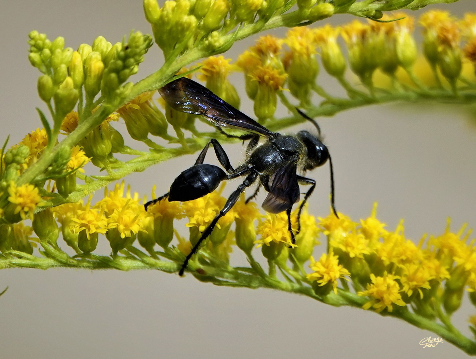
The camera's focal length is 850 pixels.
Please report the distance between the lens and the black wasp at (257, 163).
97 mm
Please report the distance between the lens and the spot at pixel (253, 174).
97 mm
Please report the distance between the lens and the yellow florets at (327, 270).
83 mm
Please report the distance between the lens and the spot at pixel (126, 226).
81 mm
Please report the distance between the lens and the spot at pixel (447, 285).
87 mm
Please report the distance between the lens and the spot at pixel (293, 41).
94 mm
